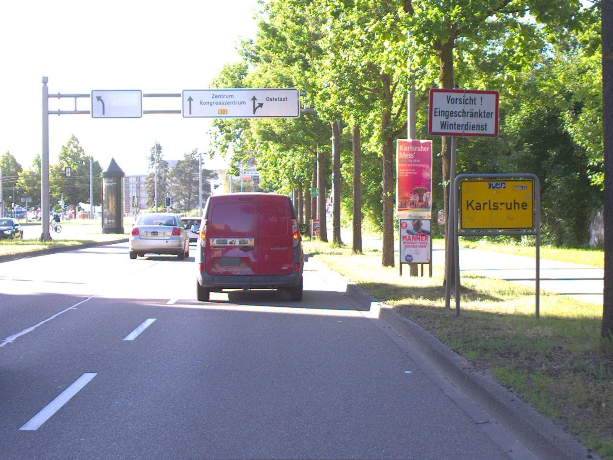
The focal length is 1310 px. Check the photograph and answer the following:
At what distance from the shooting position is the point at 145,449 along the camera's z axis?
323 inches

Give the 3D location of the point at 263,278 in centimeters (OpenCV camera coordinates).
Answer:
(-66, 75, 2045)

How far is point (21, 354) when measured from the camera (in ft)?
44.1

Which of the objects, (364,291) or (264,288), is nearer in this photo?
(264,288)

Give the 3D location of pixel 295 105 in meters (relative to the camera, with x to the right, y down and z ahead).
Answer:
(-0.47, -5.23, 55.76)

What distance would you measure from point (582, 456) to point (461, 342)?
571 centimetres

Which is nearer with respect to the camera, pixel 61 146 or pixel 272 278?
pixel 272 278

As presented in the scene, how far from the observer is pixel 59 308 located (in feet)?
64.3

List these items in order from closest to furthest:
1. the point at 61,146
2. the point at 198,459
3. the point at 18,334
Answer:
the point at 198,459 < the point at 18,334 < the point at 61,146

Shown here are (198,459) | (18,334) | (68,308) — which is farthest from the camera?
(68,308)

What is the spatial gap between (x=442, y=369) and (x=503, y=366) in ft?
5.01

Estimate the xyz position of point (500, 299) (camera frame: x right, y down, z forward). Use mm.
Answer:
(2927, 1041, 19860)

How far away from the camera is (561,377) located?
10.4m

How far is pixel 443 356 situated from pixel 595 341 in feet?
6.60

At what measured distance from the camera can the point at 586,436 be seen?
7.80 meters

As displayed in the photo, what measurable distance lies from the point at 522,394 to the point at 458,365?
6.55 feet

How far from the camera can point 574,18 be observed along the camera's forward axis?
18720 mm

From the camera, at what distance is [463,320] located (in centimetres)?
1529

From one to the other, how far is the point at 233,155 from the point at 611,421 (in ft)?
236

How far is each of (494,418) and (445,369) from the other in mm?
2758

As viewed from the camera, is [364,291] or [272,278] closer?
[272,278]

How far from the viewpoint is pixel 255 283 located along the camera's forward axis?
67.0ft

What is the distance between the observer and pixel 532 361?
11.3m
